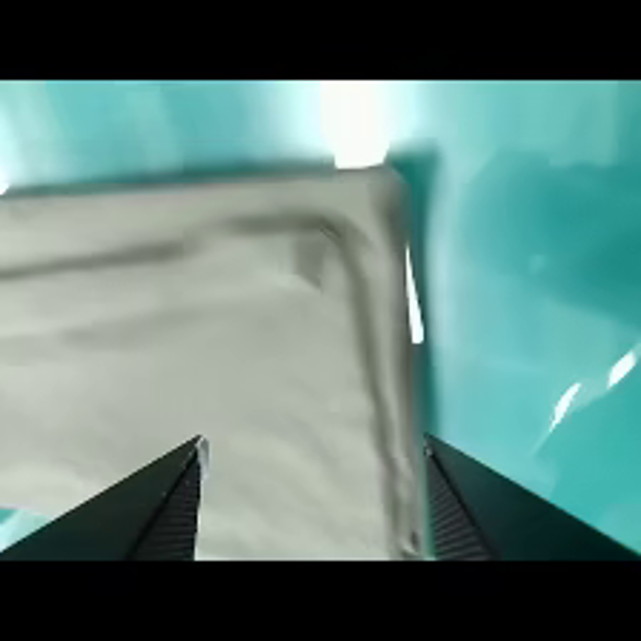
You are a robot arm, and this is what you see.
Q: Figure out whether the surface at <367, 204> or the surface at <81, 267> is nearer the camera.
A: The surface at <367, 204> is nearer the lens.
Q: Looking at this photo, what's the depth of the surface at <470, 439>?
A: It's roughly 9.9 inches from the lens.
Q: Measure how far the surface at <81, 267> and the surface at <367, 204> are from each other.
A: About 5.5 inches apart.
